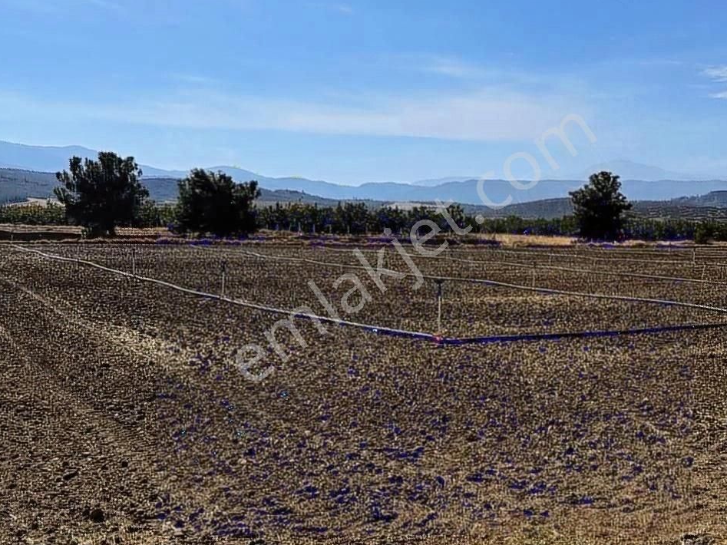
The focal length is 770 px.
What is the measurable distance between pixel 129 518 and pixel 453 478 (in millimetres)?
2653

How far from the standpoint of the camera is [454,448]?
760cm

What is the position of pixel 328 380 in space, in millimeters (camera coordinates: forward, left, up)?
(10853, 472, -1514)

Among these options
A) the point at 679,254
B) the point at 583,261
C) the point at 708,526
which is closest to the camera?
the point at 708,526

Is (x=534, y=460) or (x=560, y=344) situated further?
(x=560, y=344)

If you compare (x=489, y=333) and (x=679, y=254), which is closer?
(x=489, y=333)

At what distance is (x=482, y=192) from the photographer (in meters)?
24.0

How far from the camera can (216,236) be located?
63.7 meters

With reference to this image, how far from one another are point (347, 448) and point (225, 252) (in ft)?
119

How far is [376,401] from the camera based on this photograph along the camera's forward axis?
959 centimetres

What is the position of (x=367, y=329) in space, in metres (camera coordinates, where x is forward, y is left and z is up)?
(15.48, -0.09, -1.15)

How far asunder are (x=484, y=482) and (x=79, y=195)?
2649 inches

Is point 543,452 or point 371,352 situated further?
point 371,352

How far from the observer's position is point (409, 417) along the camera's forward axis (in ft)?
29.0

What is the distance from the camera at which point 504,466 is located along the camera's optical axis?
23.0 ft

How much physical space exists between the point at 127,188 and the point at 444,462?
66666 mm

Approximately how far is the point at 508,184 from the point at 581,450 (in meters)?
15.7

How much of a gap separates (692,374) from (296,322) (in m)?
8.35

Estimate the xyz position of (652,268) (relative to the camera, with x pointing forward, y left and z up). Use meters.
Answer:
(33.40, -12.92, 0.18)

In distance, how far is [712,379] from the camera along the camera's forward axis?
10.7m

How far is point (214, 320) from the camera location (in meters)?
16.8

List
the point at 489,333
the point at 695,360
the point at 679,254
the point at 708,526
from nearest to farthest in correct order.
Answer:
the point at 708,526
the point at 695,360
the point at 489,333
the point at 679,254

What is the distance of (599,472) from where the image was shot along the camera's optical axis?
267 inches
